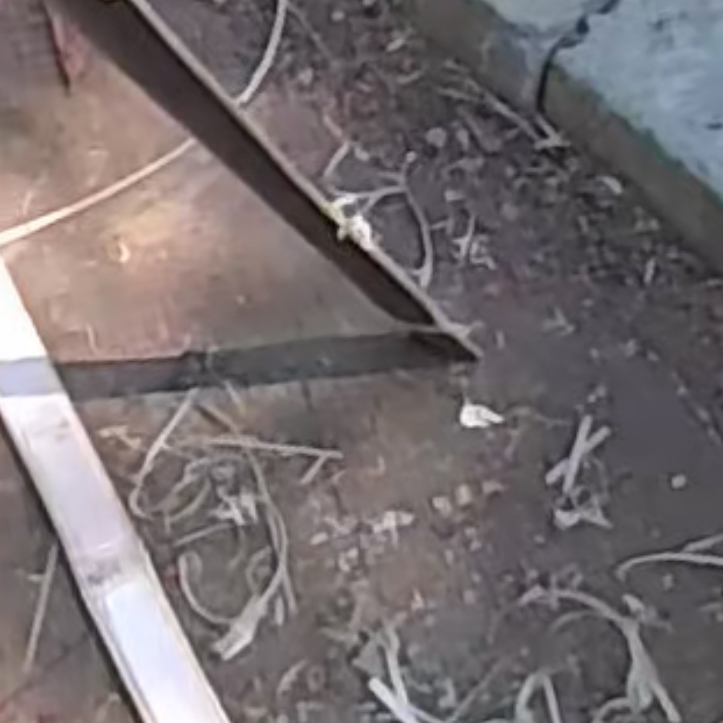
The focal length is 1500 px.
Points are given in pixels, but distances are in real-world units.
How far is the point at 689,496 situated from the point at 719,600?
4.9 cm

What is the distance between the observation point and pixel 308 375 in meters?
0.715

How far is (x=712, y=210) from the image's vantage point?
2.339 feet

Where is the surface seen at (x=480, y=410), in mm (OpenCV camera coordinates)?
(55, 23, 705)

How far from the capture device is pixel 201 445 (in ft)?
2.269

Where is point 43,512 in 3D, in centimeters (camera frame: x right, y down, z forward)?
(-14.3, 6.7, 67.9)

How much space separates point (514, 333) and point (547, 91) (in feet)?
0.390

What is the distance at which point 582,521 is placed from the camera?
2.239ft

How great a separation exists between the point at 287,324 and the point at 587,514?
0.550 ft

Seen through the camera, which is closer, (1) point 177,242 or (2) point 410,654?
(2) point 410,654

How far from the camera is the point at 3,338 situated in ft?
2.309

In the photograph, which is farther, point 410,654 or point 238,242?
point 238,242

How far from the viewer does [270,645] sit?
660 mm

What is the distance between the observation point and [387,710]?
645mm

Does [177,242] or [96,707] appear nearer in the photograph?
[96,707]

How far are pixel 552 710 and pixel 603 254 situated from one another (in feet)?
0.713

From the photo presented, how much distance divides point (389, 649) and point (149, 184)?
262 mm

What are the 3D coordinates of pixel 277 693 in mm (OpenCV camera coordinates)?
(-36, 141, 650)

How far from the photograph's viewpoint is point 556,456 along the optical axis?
69.6cm

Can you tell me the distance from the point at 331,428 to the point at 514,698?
5.90 inches

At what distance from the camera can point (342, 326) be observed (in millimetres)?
724
